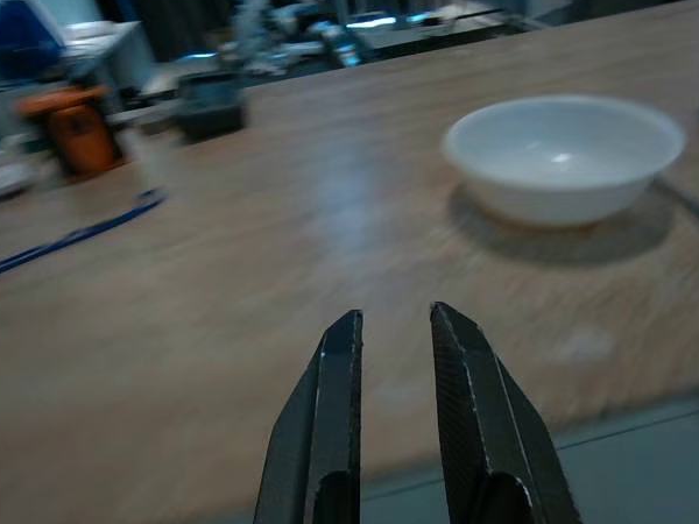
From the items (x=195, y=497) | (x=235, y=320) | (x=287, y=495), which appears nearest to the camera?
(x=287, y=495)

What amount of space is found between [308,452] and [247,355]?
0.207 m

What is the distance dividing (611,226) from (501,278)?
0.091 meters

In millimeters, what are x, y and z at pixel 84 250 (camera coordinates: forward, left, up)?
(402, 222, 9)

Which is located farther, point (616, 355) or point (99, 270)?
point (99, 270)

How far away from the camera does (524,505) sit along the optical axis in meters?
0.062

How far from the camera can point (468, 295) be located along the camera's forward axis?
27.7cm

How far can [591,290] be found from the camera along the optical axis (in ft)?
0.865

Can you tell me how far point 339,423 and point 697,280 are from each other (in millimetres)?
267

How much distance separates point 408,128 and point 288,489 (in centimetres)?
49.2

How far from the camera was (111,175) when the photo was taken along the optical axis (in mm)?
540

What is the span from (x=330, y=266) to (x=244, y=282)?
6.0cm

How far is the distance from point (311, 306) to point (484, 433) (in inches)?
9.05

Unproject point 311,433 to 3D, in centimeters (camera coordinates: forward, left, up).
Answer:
(7.0, 0.6, -2.5)

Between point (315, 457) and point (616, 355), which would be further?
point (616, 355)

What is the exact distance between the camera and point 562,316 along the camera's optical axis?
0.825ft

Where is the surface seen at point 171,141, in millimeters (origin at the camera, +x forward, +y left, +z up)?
(612, 226, 154)

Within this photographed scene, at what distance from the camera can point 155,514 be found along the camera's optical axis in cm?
20.1

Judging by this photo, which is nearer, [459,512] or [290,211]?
[459,512]

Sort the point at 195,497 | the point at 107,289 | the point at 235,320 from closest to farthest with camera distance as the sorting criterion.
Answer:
the point at 195,497 → the point at 235,320 → the point at 107,289

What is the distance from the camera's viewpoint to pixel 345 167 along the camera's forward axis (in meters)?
0.461

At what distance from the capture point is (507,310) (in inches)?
10.30

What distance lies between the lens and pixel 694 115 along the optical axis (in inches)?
16.55
